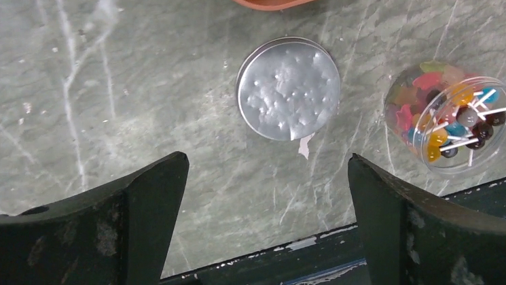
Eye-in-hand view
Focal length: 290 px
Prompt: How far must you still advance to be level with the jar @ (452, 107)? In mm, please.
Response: 64 mm.

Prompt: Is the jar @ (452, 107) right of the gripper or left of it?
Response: Right.

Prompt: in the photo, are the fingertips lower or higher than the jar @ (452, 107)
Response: Lower.

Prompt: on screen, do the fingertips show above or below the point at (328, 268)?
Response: Above.

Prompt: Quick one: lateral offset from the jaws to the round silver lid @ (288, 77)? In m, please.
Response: Right 0.013 m.

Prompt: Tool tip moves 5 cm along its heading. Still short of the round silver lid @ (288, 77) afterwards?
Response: Yes.

